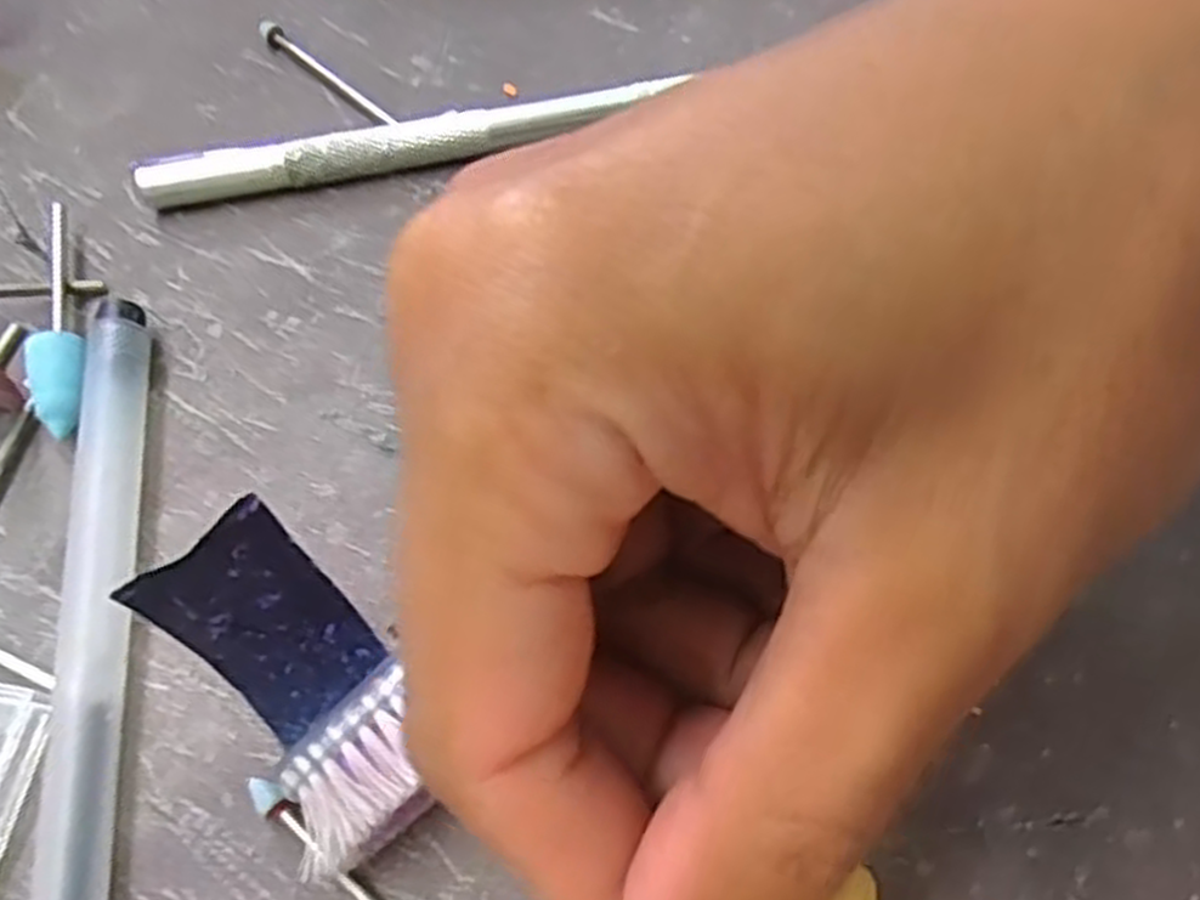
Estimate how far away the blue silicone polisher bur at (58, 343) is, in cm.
16.9
